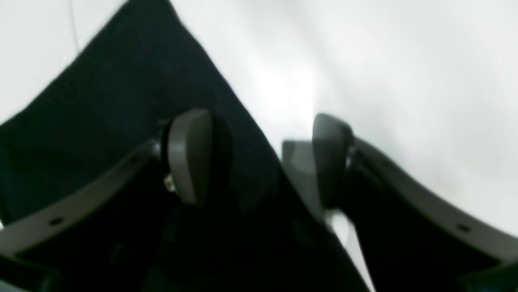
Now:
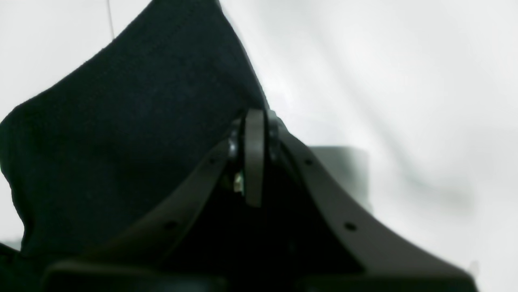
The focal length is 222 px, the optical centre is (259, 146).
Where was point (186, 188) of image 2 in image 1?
on the gripper
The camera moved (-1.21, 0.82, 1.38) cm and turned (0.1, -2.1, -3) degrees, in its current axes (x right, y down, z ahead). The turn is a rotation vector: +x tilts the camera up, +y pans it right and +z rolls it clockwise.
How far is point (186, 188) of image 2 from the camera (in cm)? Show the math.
In image 1: it moves with the camera, so can't triangulate
Estimated depth ≈ 7.3 cm
